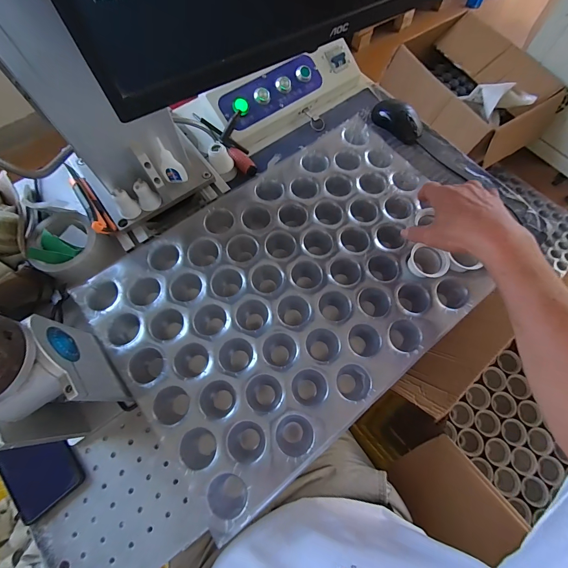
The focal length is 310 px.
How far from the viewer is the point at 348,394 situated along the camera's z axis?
0.42 meters

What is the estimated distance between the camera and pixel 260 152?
59.7cm

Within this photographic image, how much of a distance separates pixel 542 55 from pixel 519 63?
0.296 feet

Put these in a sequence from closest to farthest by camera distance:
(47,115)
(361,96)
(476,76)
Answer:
(47,115)
(361,96)
(476,76)

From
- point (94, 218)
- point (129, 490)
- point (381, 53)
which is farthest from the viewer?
point (381, 53)

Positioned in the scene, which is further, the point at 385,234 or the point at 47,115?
the point at 385,234

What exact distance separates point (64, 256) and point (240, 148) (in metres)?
0.35

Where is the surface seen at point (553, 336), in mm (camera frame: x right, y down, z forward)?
(254, 49, 291)

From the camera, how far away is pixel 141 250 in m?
0.46

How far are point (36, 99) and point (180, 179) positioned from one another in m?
0.20

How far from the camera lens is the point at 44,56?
0.30 metres

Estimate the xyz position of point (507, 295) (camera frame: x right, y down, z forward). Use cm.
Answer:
(21.9, 1.1, 30.3)

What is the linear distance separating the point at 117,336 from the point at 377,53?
7.967 ft

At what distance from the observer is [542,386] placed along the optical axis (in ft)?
1.01

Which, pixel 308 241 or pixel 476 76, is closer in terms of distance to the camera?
pixel 308 241

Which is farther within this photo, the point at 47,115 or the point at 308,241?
the point at 308,241

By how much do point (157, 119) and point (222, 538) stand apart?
0.50 m

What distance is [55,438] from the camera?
367 mm

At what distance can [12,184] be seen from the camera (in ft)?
1.72

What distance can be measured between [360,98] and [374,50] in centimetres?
187.0

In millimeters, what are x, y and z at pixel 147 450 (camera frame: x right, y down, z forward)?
(-180, 218, 406)

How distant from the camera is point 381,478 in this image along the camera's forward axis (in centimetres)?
48.2

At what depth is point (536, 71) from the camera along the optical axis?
135.7 centimetres
